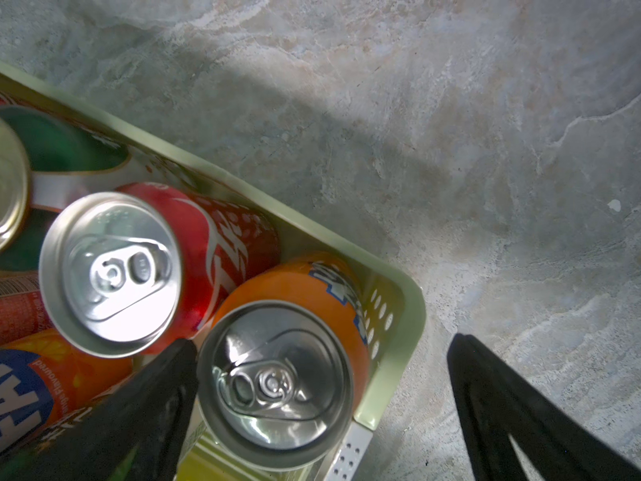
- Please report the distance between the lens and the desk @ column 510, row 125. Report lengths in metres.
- The desk @ column 510, row 125 sits about 0.199m away.
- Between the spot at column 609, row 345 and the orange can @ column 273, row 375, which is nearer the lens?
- The orange can @ column 273, row 375 is nearer.
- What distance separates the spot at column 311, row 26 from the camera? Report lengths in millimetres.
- About 212mm from the camera.
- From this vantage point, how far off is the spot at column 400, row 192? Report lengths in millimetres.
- Close to 201mm.
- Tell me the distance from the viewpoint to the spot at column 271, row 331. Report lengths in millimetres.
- It's about 87mm away.
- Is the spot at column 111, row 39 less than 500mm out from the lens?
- Yes.
